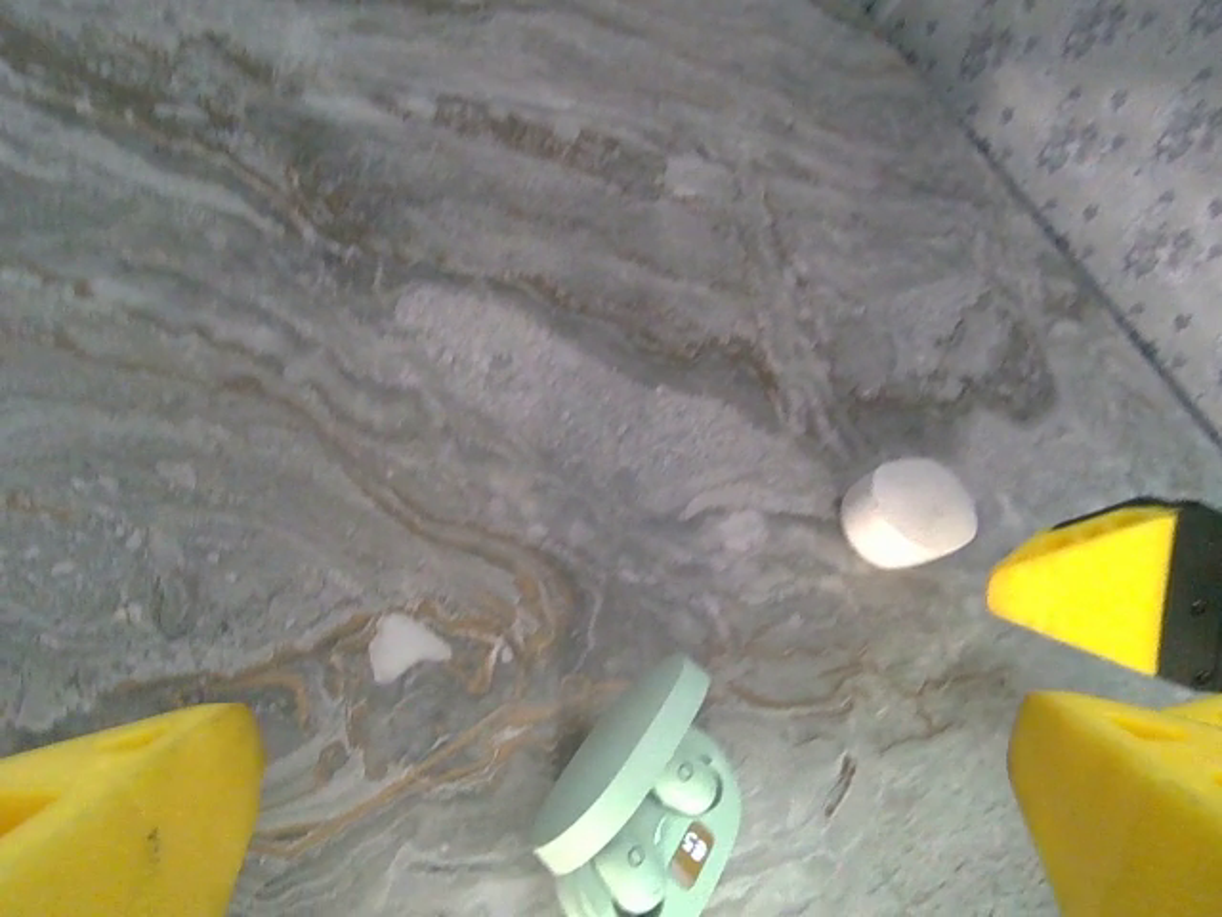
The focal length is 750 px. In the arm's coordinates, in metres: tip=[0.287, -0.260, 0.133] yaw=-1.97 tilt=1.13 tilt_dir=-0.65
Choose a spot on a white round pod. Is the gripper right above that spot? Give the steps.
White round pod: at (909, 514)
Where the gripper would land: (404, 860)
Error right in the picture ≈ 0.167 m
Error up in the picture ≈ 0.128 m
Picture right, in the arm's axes = (cos(yaw), sin(yaw)) = (cos(-1.97), sin(-1.97)) = (-0.389, -0.921)
Picture up, in the arm's axes = (-sin(yaw), cos(yaw)) = (0.921, -0.389)
Move = error right · picture right + error up · picture up = 0.167 · (-0.389, -0.921) + 0.128 · (0.921, -0.389) = (0.053, -0.204) m
Goal = tip + move = (0.287, -0.260) + (0.053, -0.204) = (0.340, -0.464) m
Length of the move = √(0.053² + (-0.204)²) = 0.211 m
Lined up (within 0.02 m)? 0.211 ≥ 0.02, so no
